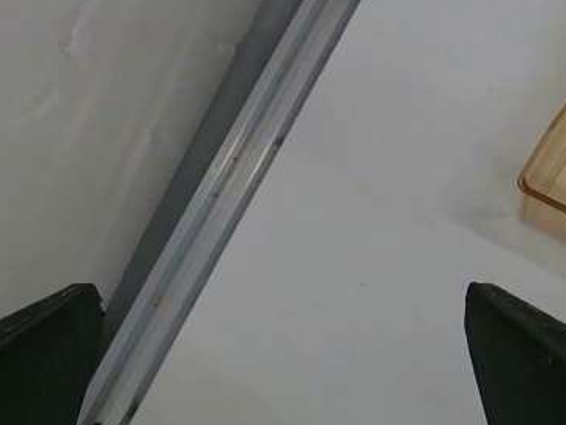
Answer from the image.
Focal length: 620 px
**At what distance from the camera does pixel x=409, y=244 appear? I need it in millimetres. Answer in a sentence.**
Pixel x=409, y=244 sits about 353 millimetres away.

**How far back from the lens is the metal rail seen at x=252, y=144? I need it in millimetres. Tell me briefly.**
Around 424 millimetres.

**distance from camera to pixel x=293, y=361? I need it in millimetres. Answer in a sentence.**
It's about 353 millimetres away.

